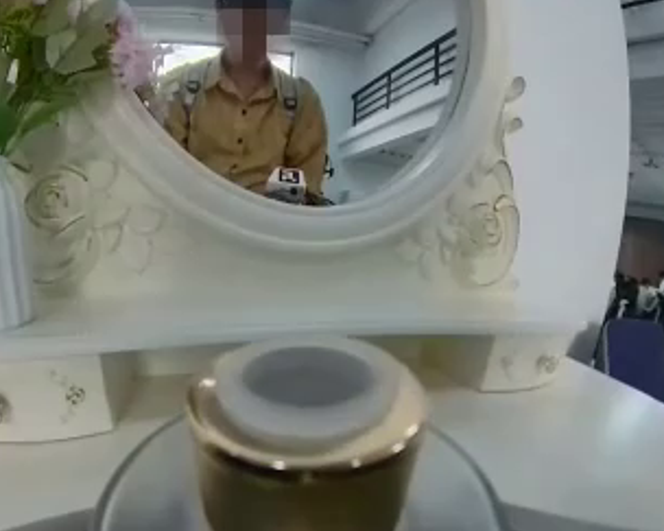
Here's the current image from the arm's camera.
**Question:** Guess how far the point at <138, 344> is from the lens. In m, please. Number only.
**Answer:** 0.197

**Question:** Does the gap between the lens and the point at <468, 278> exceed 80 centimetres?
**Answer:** No.

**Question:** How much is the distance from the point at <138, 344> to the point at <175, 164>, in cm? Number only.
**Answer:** 17.7

